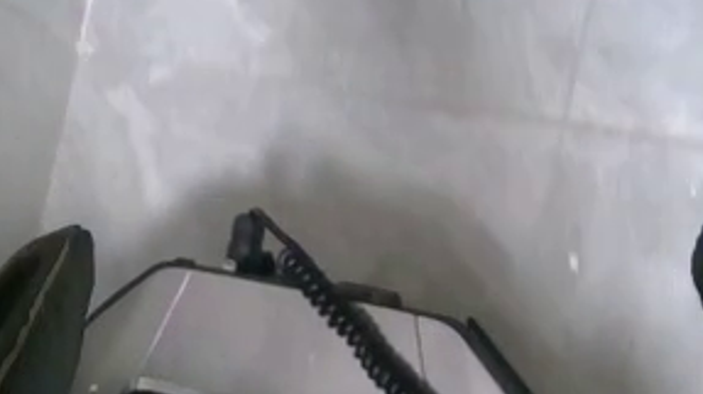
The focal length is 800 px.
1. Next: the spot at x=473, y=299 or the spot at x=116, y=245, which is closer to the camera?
The spot at x=473, y=299 is in front.
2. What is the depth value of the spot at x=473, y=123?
About 0.801 meters from the camera.
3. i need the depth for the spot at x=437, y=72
0.820 meters, roughly.
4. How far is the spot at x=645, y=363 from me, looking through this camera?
0.718 meters from the camera.
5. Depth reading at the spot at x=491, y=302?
Looks like 0.769 meters.
